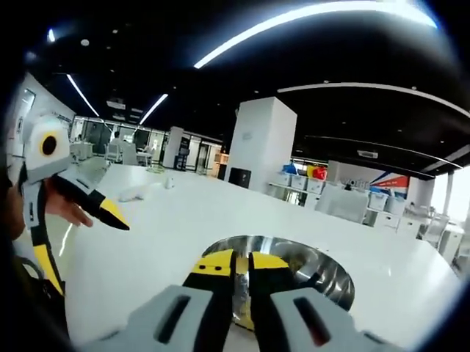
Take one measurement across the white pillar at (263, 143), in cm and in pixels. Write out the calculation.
Physical size ≈ 140.9 cm
Endpoints: (233, 137), (291, 149)
Apparent size = √((291 − 233)² + (149 − 137)²) = 59 px
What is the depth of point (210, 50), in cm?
177.8
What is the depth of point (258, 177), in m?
2.973
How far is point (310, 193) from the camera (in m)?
2.254
